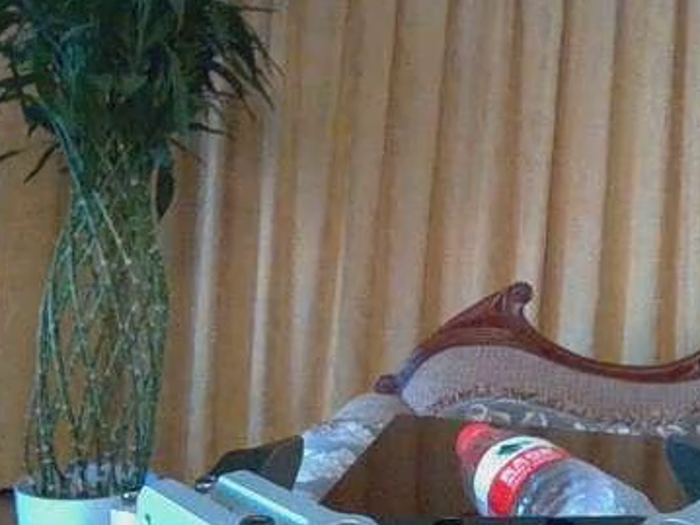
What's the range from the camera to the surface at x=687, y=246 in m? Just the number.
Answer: 2.24
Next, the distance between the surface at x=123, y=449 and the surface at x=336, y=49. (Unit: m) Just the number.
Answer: 1.36
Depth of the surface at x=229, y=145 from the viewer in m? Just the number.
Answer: 2.58
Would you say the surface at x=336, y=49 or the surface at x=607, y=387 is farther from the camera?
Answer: surface at x=336, y=49
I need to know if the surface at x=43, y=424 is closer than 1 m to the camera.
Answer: no
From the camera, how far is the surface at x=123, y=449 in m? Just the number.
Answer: 2.10
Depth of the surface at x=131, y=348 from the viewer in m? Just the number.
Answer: 2.10
